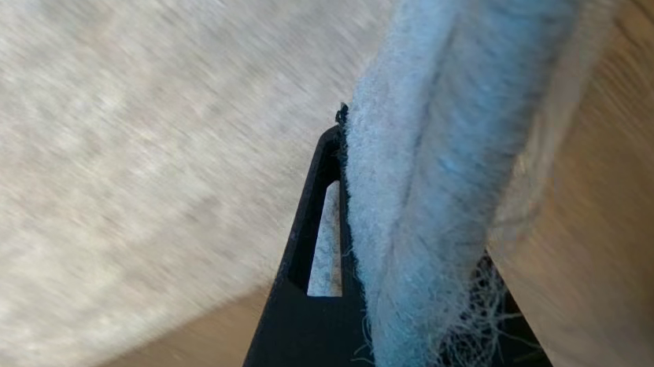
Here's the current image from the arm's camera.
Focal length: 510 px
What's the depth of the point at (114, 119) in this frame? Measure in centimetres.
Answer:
Approximately 34.1 centimeters
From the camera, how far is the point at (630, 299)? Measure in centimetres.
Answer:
Approximately 52.4 centimeters
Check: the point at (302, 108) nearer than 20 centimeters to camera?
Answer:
No
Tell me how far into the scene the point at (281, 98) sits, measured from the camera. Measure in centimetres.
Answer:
Approximately 33.0 centimeters
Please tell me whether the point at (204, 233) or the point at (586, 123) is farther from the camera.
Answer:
The point at (204, 233)
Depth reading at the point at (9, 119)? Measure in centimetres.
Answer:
Approximately 34.0 centimeters
